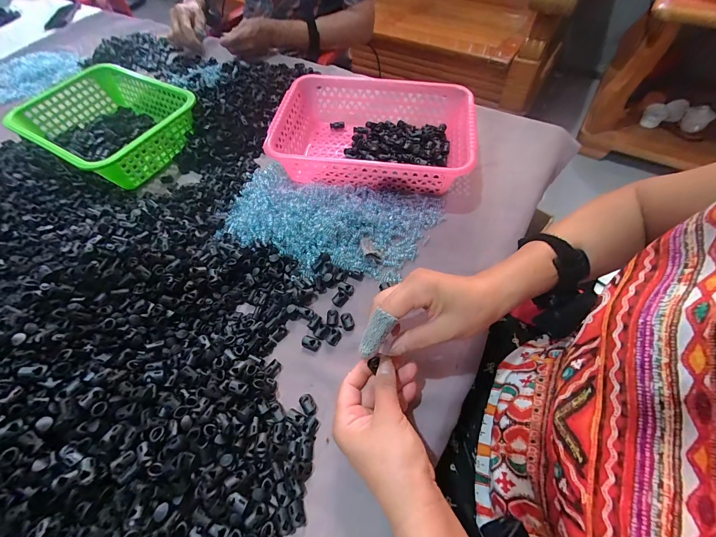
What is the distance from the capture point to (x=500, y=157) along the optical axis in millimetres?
537

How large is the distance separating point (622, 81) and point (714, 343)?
123.8 centimetres

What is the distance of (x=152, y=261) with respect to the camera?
0.39 m

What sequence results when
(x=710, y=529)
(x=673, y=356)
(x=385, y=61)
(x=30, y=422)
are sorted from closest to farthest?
1. (x=710, y=529)
2. (x=673, y=356)
3. (x=30, y=422)
4. (x=385, y=61)

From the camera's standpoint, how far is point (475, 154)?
0.43 meters

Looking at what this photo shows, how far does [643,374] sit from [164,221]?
546 mm

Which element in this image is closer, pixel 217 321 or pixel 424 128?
pixel 217 321

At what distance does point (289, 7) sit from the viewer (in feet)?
2.97

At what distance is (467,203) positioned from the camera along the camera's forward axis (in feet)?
1.60

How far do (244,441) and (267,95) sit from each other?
23.99 inches

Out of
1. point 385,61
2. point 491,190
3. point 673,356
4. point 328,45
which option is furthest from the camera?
point 385,61

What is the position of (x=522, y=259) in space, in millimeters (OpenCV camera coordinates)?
(168, -9, 316)

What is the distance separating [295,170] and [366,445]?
392 mm

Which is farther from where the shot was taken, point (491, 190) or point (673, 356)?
point (491, 190)

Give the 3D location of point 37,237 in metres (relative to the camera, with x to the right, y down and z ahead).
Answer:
(-0.451, -0.044, 0.437)

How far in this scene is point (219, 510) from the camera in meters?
0.28

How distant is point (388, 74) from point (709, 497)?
1664 mm

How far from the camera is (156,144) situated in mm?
539

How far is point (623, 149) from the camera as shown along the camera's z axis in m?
1.21

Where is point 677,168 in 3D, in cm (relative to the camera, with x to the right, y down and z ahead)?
(125.2, -39.1, 121.5)

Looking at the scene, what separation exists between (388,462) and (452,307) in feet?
0.44

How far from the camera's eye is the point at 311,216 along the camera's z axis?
0.44m

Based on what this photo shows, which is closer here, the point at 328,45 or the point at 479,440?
the point at 479,440
